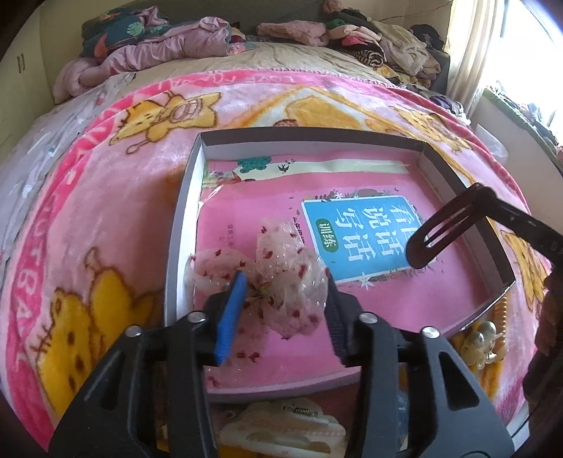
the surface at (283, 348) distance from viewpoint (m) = 0.123
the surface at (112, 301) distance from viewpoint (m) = 0.125
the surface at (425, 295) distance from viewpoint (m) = 0.149
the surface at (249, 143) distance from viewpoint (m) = 0.222
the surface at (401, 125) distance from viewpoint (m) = 0.352
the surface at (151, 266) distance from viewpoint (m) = 0.151
